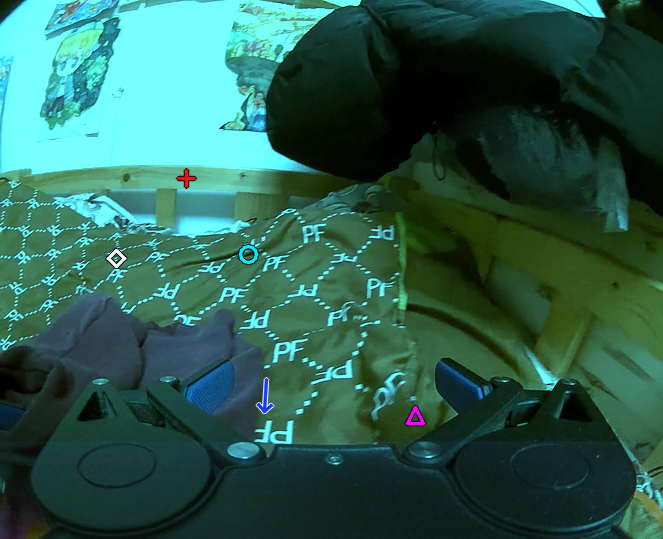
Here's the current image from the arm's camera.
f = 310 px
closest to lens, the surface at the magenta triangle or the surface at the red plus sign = The surface at the magenta triangle.
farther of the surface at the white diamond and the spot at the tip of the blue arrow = The surface at the white diamond.
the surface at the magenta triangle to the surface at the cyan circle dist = 36.0 cm.
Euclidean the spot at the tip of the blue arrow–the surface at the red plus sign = 56.5 cm.
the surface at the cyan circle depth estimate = 45.0 cm.
